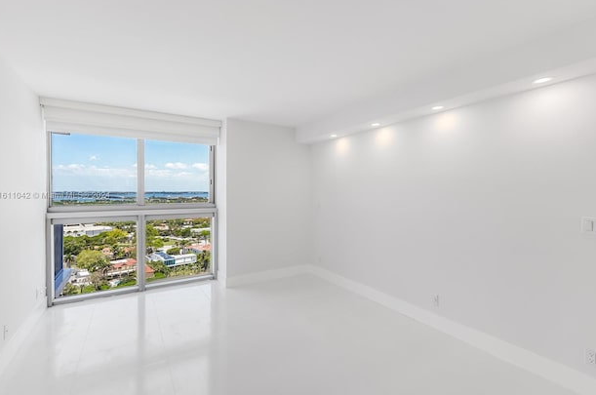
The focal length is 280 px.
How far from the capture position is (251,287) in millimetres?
4389

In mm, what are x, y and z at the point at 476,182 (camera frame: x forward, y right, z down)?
(2784, 1752, -144)

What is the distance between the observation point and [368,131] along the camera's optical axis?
157 inches

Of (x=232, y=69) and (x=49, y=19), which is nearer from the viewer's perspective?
(x=49, y=19)

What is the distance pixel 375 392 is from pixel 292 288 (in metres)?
2.34

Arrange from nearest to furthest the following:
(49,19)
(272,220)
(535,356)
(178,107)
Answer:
(49,19) < (535,356) < (178,107) < (272,220)

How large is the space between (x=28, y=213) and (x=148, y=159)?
1.67 metres

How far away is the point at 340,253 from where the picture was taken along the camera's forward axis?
451 cm

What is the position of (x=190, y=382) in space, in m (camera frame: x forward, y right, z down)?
(2.19, -0.83, 1.43)

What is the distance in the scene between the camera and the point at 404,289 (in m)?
3.49

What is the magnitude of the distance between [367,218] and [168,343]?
2.81m

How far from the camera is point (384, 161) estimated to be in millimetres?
3758

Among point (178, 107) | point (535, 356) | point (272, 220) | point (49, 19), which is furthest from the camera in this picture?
point (272, 220)

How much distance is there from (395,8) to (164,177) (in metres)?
4.01

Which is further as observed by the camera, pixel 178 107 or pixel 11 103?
pixel 178 107

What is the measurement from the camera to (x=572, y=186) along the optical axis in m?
2.18

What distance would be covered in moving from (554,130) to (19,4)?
12.6 ft

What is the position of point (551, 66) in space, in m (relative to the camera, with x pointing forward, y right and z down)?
(2.03, 1.82, -0.94)

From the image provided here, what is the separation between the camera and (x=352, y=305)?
3.68 meters

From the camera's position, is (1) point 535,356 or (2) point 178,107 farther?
(2) point 178,107

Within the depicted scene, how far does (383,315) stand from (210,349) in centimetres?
199

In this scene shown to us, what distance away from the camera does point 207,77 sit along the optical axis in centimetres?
282

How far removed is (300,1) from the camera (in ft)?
5.54
